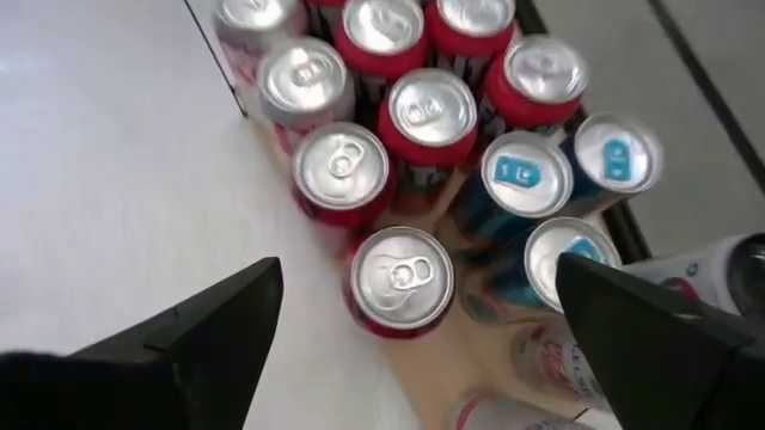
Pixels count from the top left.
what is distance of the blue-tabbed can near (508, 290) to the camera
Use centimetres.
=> Approximately 23.3 cm
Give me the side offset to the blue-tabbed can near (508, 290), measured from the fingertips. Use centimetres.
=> Right by 6.5 cm
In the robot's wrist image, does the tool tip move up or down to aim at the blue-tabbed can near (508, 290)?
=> Down
